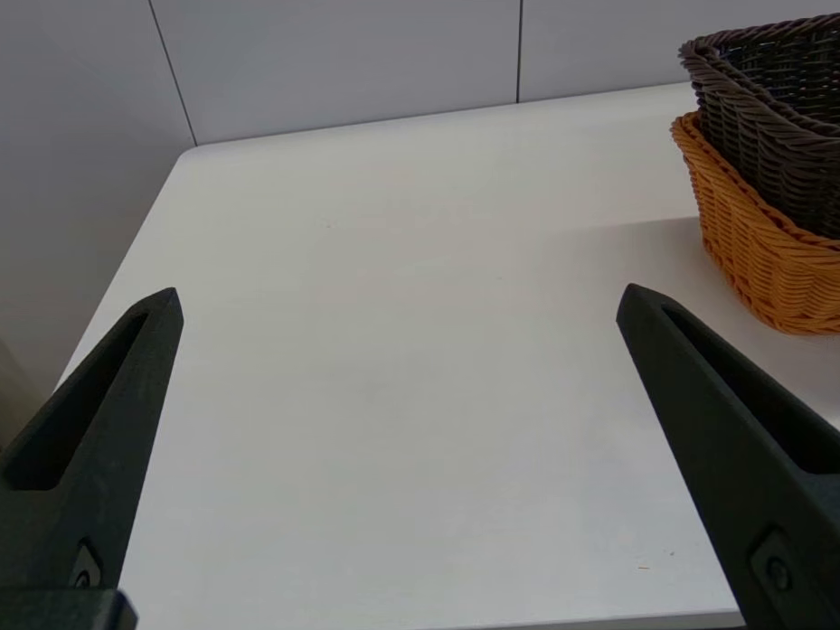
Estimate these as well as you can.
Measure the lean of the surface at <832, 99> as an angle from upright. Around 24°.
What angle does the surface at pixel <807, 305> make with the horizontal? Around 71°.
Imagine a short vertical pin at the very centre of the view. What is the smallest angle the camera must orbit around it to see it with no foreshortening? Around 40°.
